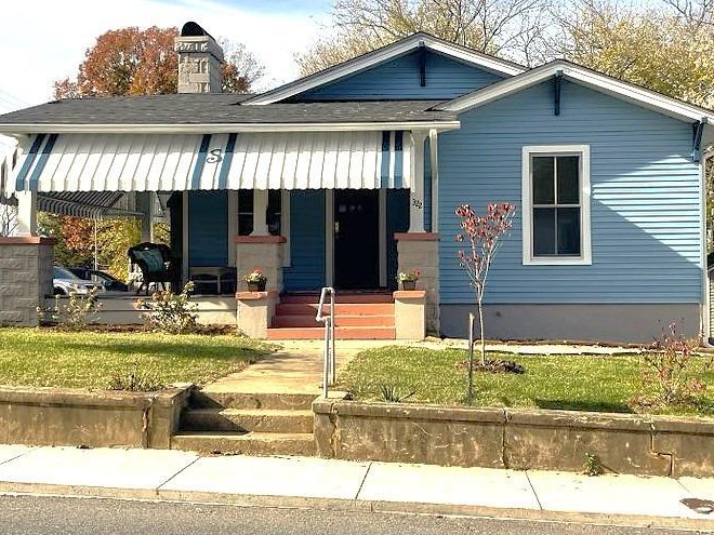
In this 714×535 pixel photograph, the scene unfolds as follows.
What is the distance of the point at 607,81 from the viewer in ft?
44.4

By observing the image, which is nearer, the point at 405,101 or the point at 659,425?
the point at 659,425

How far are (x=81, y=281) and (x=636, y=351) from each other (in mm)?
18648

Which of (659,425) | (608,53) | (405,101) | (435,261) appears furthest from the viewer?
(608,53)

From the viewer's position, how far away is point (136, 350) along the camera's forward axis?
1053 cm

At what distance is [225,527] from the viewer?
5.44 m

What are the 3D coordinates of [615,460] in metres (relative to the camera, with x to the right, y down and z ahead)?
(2.11, 1.59, 6.82)

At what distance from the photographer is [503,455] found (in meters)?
6.95

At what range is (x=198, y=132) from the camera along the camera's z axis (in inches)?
535

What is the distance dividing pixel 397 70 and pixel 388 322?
5.33m

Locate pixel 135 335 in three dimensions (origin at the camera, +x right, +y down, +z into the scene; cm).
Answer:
(-323, 100, 1245)

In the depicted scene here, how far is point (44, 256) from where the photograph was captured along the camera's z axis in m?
13.6

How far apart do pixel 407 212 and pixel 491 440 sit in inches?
363

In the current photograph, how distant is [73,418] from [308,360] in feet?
11.4

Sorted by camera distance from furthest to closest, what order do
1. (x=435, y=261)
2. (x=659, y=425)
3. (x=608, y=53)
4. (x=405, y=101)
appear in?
(x=608, y=53), (x=405, y=101), (x=435, y=261), (x=659, y=425)

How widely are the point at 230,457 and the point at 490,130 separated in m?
8.69

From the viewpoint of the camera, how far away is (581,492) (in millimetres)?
6294

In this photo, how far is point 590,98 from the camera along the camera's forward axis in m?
14.0

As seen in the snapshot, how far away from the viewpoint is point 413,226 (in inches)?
515

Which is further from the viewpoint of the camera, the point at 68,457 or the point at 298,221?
the point at 298,221

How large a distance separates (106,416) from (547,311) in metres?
8.59

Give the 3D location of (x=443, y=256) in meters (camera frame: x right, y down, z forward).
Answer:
(1.46, -0.18, 14.28)
